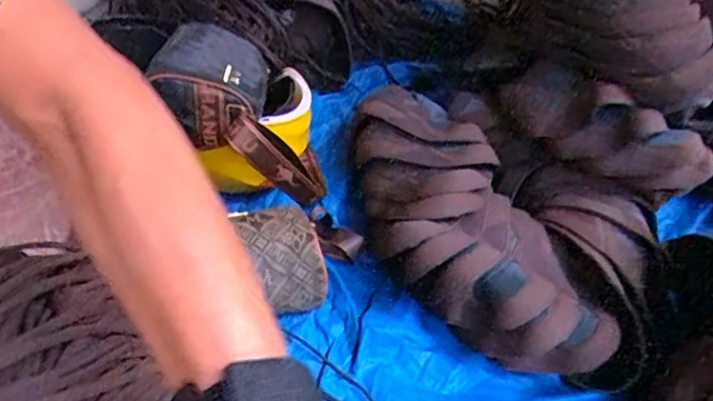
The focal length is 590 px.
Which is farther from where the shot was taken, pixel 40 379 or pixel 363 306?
pixel 363 306

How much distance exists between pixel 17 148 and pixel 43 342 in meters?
0.70

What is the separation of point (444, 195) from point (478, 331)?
0.18 metres

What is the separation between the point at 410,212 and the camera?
793mm

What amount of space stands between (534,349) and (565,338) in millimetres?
40

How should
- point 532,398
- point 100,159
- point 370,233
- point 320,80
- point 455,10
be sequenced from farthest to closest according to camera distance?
1. point 455,10
2. point 320,80
3. point 370,233
4. point 532,398
5. point 100,159

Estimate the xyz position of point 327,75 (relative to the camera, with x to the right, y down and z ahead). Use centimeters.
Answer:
(-5.0, -21.4, 101.8)

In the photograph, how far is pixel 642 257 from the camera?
2.560ft

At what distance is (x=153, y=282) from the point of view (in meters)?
0.22

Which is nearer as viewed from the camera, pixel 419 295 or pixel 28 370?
pixel 28 370

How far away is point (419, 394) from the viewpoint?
0.74 metres

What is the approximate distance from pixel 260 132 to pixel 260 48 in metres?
0.20

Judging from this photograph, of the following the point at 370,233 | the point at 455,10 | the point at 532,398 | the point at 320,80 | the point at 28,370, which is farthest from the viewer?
the point at 455,10

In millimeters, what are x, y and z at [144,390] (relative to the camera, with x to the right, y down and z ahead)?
(-114, 103, 315)

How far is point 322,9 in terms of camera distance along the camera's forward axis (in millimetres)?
1017

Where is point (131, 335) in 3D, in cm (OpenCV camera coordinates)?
(-12.8, 7.7, 33.0)

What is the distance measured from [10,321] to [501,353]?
0.59 m

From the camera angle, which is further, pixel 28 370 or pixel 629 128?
pixel 629 128

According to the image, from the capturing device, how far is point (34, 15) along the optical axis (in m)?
0.21

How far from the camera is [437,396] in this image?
0.74 m

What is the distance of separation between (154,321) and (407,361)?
58.3cm

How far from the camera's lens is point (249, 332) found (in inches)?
8.22

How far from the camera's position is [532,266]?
0.73 metres
